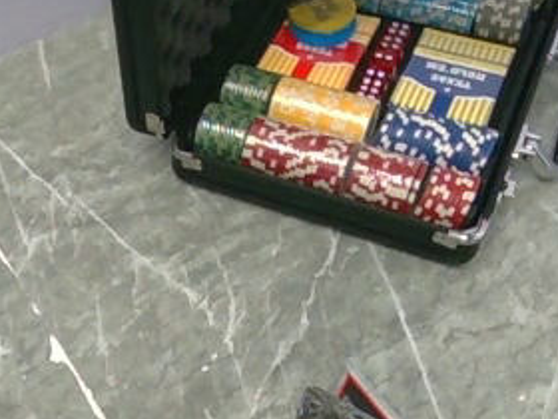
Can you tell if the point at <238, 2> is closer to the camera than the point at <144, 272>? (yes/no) No.
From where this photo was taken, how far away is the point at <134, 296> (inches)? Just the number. 21.7
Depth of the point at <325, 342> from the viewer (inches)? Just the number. 21.2
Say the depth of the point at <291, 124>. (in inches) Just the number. 23.7
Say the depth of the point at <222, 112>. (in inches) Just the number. 23.7
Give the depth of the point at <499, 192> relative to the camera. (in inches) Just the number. 22.9
